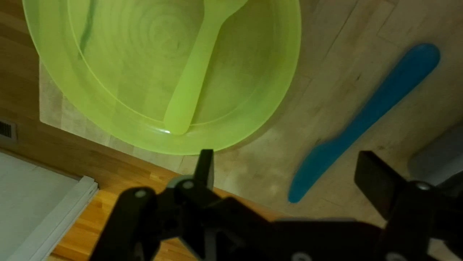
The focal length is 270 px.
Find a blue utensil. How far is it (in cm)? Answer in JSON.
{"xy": [417, 64], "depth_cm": 18.1}
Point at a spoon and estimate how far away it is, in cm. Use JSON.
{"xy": [183, 112], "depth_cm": 21.6}
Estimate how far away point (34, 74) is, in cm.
124.4
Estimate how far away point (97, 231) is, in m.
1.78
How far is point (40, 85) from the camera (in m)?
0.23
